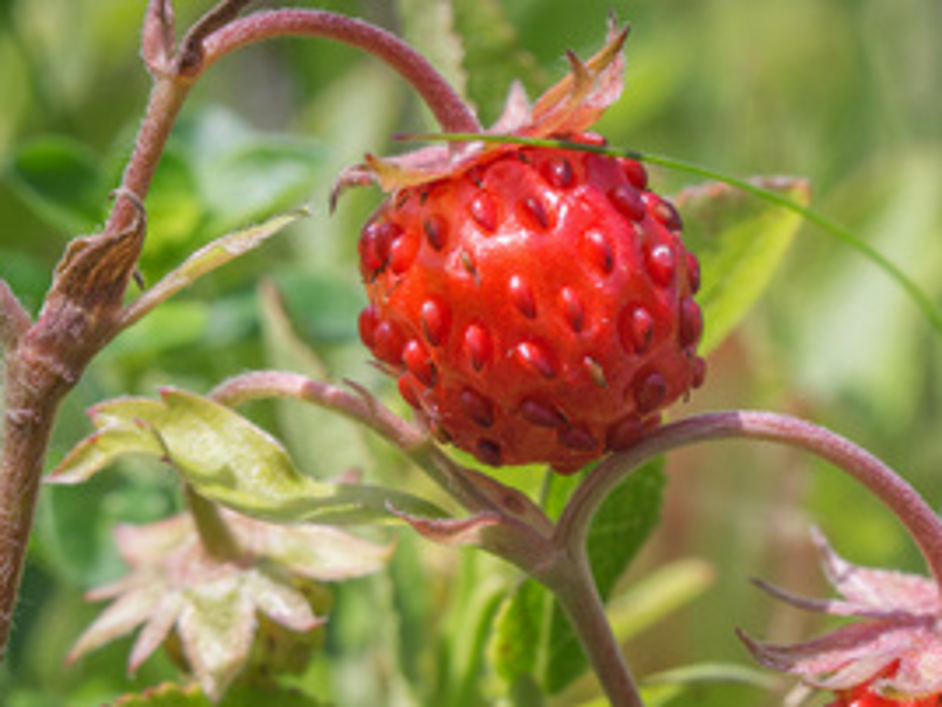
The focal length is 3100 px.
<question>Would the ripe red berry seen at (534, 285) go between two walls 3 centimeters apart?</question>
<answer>Yes</answer>
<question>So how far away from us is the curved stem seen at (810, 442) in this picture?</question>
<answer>11.5 centimeters</answer>
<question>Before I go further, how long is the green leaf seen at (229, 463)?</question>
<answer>1.4 centimeters</answer>
